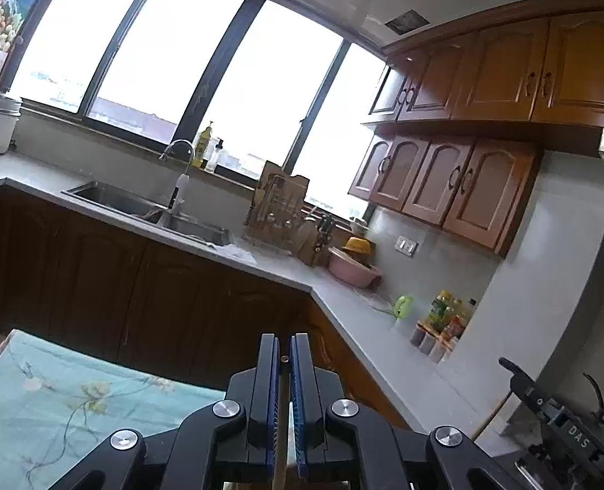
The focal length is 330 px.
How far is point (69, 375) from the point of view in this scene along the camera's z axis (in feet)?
1.293

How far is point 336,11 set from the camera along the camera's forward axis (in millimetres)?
1775

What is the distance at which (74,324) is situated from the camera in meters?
1.205

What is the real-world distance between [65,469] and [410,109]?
6.066 ft

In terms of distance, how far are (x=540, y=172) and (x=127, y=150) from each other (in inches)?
80.81

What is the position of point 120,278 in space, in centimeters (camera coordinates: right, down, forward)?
(-72.5, 13.0, 120.7)

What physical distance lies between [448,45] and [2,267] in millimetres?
2333

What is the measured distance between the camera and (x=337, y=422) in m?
0.074

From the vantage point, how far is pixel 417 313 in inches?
62.59

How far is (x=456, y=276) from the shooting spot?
142.0 cm

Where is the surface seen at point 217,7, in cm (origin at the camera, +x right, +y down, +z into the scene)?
(-52.1, -158.6, 177.6)

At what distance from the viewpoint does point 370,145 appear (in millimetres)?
2208

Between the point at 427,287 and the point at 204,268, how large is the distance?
1.059 meters

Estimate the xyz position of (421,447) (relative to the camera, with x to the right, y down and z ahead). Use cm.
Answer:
(3.0, 4.9, 6.8)

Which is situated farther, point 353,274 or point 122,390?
point 353,274

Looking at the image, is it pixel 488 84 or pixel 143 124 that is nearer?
pixel 488 84

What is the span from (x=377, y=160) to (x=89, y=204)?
1652 millimetres

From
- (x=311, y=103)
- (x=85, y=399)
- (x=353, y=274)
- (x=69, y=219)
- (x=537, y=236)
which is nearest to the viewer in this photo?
(x=85, y=399)

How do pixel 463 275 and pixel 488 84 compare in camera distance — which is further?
pixel 463 275

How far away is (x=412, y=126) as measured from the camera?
1666 mm

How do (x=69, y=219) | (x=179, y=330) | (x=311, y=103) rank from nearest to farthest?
(x=69, y=219) < (x=179, y=330) < (x=311, y=103)

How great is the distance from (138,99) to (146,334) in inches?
57.17

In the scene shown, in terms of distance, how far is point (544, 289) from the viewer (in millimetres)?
856
